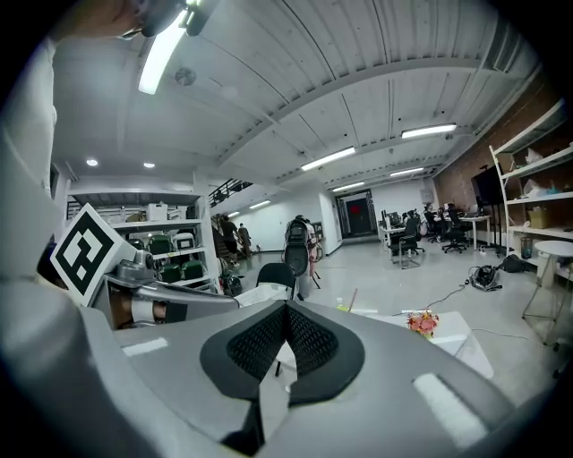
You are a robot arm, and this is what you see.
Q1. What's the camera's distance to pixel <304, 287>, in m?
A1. 1.951 meters

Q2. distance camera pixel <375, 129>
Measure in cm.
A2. 204.8 centimeters

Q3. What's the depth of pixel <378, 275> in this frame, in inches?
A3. 86.9 inches

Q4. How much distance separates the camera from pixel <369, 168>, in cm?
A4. 401.7 centimeters

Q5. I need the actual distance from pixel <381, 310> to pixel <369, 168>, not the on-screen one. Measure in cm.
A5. 457.8 centimeters

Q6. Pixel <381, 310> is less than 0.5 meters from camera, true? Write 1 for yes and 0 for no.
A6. 0

